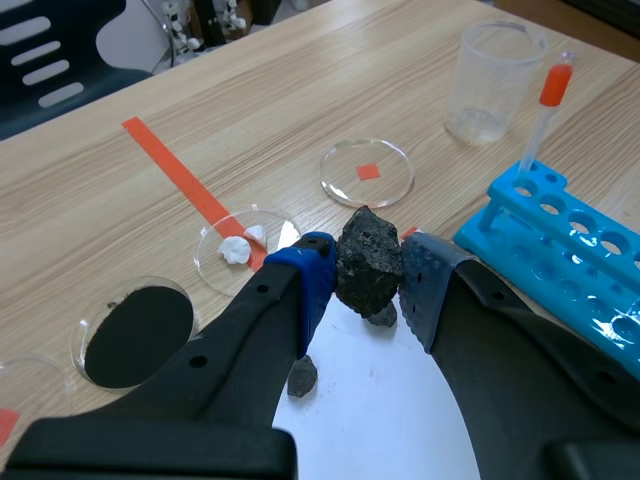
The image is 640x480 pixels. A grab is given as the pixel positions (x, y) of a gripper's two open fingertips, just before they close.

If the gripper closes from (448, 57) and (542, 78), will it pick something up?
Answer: Yes

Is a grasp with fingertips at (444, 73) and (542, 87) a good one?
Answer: Yes

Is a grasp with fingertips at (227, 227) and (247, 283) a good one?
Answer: Yes

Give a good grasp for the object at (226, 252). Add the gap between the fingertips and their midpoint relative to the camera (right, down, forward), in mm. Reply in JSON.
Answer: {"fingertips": [[212, 238], [261, 269]], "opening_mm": 55, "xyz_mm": [-73, 5, 331]}

